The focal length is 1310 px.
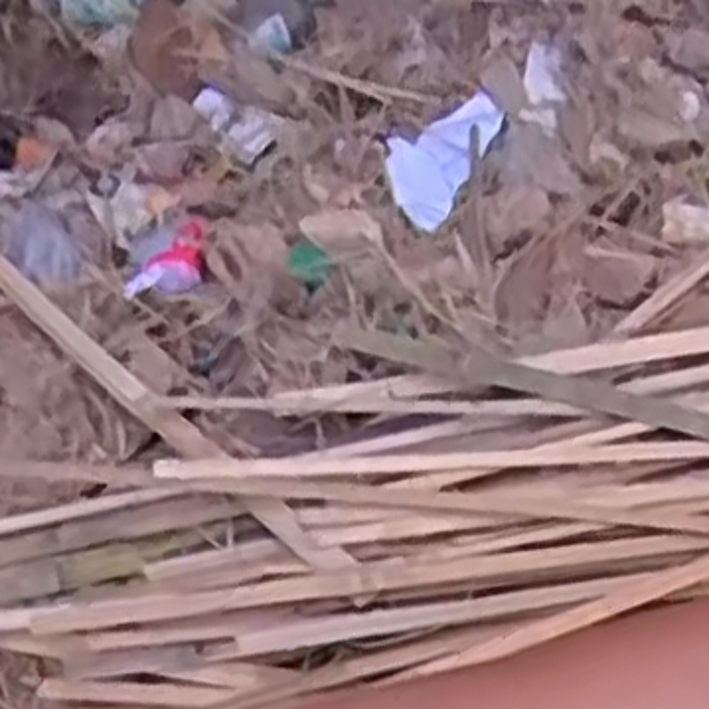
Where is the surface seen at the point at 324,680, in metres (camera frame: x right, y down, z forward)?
(-0.019, 0.209, 0.821)

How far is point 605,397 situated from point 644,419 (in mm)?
38

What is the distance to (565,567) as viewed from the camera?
0.85 m

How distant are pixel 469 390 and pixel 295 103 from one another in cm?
46.8

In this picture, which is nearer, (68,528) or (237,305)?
(68,528)

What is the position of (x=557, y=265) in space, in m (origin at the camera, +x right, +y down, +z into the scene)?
(0.170, -0.072, 1.112)

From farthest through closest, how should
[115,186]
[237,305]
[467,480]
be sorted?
[115,186] → [237,305] → [467,480]

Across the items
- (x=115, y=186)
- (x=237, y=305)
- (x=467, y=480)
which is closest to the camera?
(x=467, y=480)

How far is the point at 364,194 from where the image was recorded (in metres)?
1.25

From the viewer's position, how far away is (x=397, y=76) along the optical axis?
1378mm

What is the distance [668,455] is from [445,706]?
0.61m

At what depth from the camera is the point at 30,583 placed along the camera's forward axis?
93.3 centimetres

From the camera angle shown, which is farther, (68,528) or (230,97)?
(230,97)

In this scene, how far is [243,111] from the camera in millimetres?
1341

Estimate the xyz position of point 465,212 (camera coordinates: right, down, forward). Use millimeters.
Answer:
(99, -125, 1194)

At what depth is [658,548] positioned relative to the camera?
86.1cm

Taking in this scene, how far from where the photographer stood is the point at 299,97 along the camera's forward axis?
1348 millimetres

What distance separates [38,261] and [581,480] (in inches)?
21.34

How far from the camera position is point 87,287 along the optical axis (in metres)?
1.15

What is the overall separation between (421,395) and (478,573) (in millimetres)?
180

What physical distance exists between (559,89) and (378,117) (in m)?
0.18

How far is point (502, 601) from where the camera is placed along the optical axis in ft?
2.76
